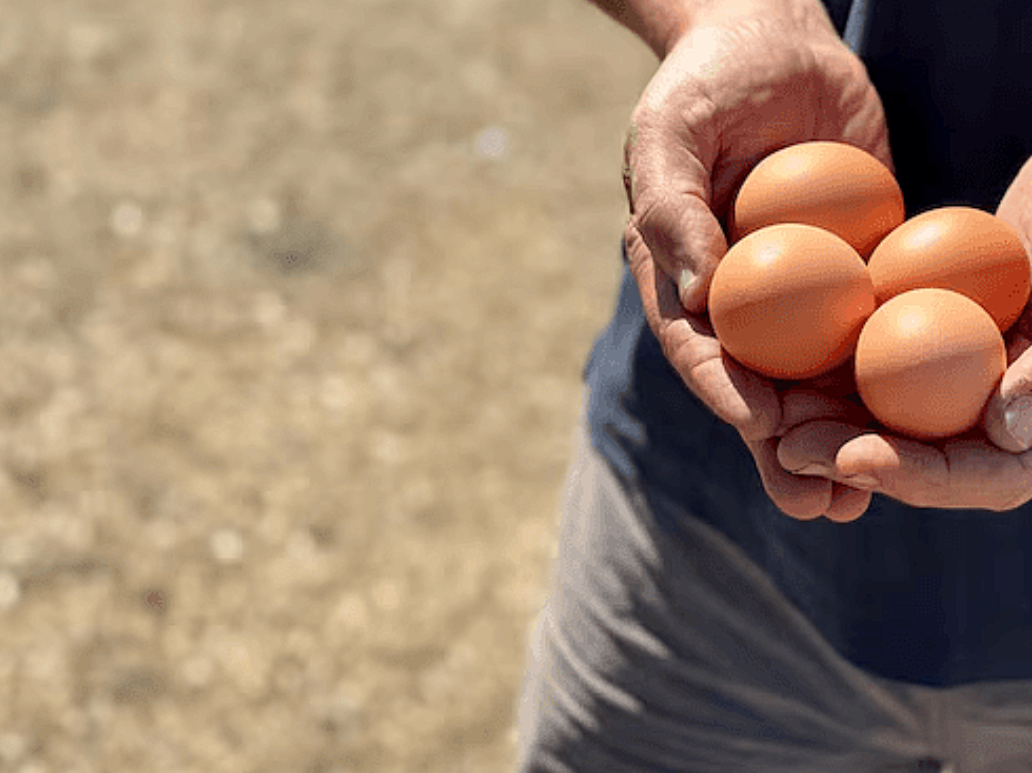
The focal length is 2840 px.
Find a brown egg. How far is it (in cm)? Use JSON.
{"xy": [820, 194], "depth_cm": 83.8}
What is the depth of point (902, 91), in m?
0.84
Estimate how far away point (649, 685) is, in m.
0.88
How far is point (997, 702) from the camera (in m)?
0.85
